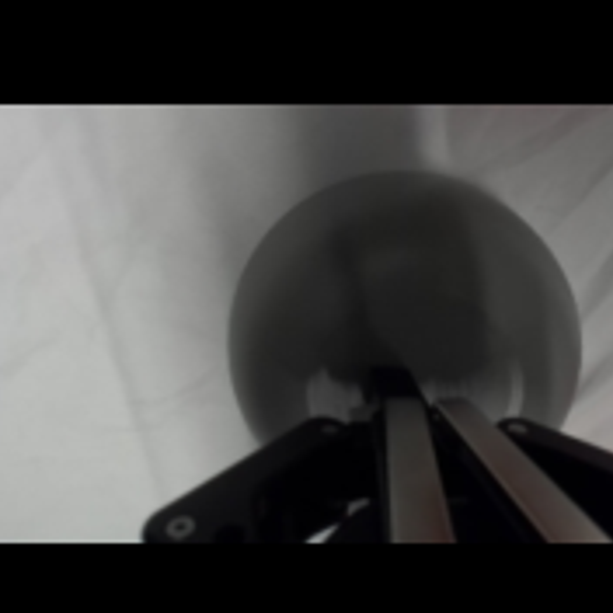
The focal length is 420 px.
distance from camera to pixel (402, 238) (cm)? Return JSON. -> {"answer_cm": 16.4}
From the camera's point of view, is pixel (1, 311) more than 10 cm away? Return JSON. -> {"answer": true}
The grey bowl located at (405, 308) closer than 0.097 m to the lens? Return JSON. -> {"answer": false}
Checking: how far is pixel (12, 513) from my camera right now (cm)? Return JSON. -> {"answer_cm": 25.9}
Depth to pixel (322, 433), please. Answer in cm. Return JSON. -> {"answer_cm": 10.6}
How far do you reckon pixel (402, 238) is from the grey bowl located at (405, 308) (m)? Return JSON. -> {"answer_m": 0.029}
